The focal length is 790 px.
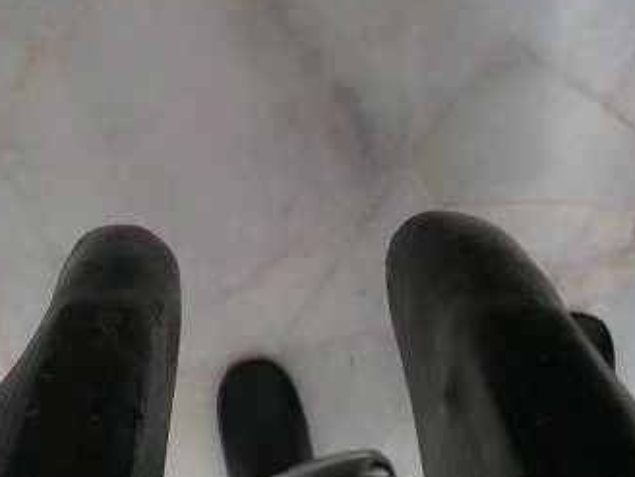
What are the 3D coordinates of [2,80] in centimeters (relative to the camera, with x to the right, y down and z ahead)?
(-26.4, -13.3, 63.4)

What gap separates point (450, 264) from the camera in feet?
0.30

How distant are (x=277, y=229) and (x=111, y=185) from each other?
0.14 meters

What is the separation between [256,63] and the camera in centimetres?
66.4

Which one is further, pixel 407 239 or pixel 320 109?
pixel 320 109

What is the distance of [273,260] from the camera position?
2.160 ft

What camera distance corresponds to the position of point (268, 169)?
2.167ft

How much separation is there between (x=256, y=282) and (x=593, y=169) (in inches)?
12.00

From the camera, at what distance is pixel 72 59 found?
0.64 metres

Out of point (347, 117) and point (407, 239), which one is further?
point (347, 117)

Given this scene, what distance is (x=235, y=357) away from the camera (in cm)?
65.1

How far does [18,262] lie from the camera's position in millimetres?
629

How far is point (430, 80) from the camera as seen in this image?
2.244 ft

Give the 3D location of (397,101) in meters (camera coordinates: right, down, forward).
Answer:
(0.067, -0.116, 0.679)

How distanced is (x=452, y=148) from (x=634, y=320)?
21.3 centimetres

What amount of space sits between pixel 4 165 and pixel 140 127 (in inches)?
4.62

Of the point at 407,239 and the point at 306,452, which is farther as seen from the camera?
the point at 306,452

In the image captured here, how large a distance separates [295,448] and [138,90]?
1.049 ft

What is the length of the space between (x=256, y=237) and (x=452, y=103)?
0.664 feet

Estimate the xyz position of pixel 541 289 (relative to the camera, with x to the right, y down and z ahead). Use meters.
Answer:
(0.023, 0.005, 0.085)

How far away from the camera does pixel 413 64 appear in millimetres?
682
